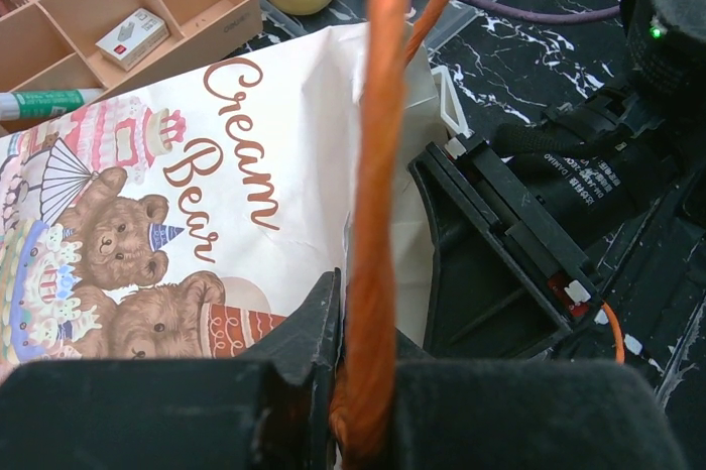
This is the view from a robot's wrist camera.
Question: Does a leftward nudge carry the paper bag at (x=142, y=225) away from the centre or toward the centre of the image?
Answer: away from the centre

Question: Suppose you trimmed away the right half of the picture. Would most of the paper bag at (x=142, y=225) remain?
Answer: yes

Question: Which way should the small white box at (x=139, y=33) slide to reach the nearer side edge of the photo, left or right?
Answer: left

